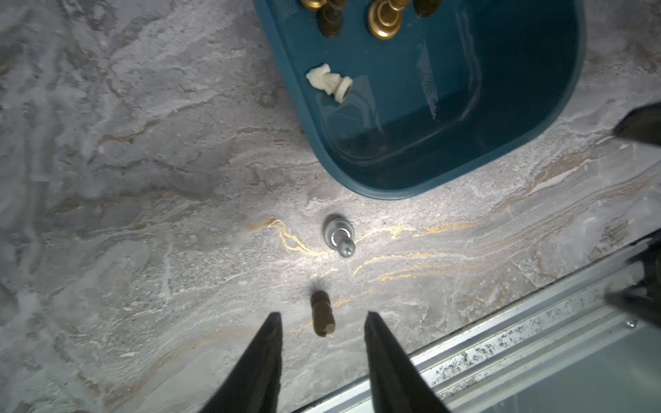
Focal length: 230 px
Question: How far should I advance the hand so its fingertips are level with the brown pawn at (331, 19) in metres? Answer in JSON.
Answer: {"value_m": 0.127}

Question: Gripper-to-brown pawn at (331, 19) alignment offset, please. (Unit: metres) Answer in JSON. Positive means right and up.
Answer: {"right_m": 0.004, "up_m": 0.117}

